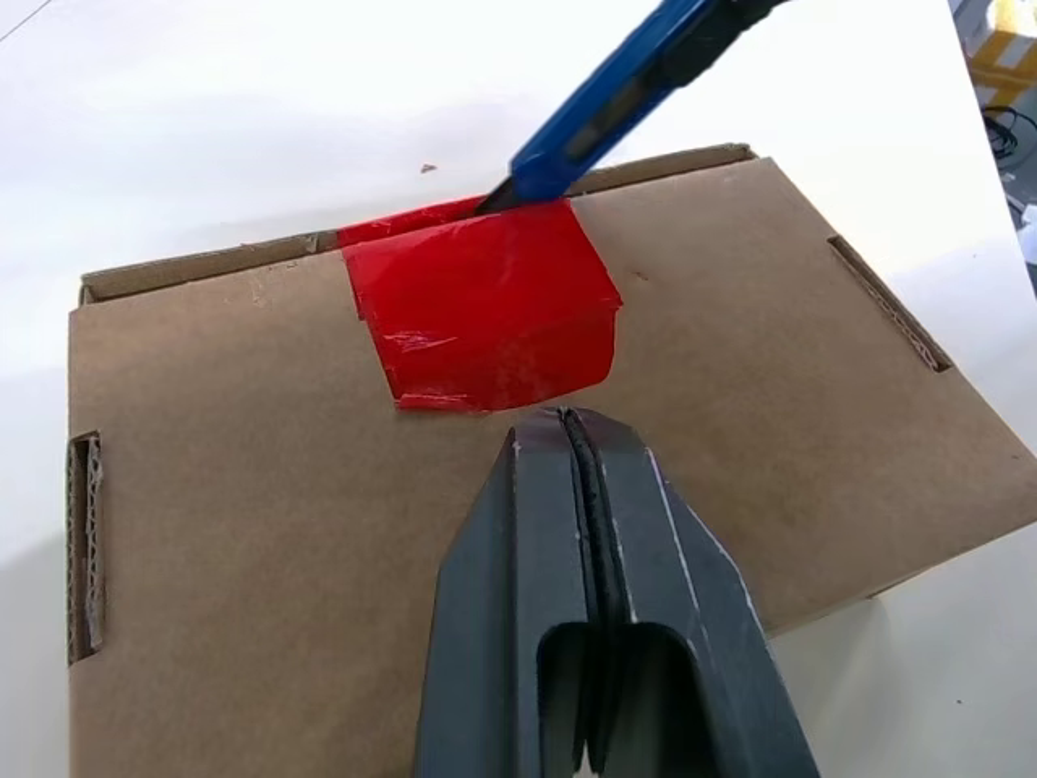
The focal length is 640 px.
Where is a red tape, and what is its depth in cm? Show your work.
Pixel: (488, 312)
Opposite edges: (372, 333), (606, 274)
Size in the image = √((606 - 372)² + (333 - 274)²) = 241 px
Physical size ≈ 4.7 cm
Distance = focal length × physical size / size in the image = 640 × 4.7 / 241 = 12.5 cm
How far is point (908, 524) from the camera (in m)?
0.103
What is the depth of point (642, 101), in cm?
11.6
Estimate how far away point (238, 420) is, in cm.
10.7
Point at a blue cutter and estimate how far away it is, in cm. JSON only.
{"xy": [686, 33], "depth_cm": 10.5}
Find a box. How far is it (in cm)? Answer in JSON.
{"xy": [264, 517], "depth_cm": 9.7}
